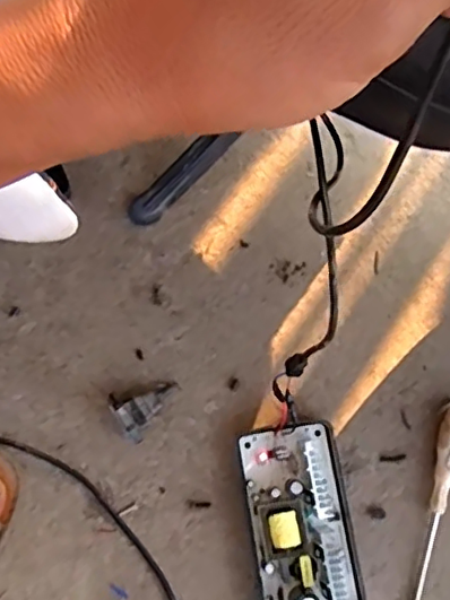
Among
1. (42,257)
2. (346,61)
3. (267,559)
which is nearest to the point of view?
(346,61)

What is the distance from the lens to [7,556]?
56.3 centimetres

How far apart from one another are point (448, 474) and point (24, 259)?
434 mm

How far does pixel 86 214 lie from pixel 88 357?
5.53 inches

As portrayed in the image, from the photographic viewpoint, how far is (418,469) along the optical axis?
0.605 metres

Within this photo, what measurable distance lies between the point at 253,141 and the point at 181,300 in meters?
0.178

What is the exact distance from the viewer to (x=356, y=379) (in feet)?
2.031

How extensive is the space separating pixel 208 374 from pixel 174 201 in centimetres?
17.0

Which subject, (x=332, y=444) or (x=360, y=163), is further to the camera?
(x=360, y=163)

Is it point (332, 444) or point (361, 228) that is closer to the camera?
point (332, 444)

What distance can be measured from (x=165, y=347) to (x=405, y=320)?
23.2 centimetres

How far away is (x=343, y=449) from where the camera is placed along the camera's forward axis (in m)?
0.608

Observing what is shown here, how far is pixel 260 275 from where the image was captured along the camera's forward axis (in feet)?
2.071

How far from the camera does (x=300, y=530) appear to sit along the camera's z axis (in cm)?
55.7

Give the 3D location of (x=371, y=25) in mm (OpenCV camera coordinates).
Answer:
(31, -59, 138)

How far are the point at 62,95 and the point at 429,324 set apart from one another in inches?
21.22

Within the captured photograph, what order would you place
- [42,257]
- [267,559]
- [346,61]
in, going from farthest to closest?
[42,257]
[267,559]
[346,61]

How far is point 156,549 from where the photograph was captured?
577 millimetres

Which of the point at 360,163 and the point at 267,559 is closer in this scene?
the point at 267,559

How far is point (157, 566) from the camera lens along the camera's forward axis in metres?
0.575

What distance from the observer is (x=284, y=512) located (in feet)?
1.830

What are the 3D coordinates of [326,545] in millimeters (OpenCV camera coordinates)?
(84, 204, 554)

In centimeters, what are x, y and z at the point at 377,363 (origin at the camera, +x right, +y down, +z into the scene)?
(14.4, 6.0, 62.4)
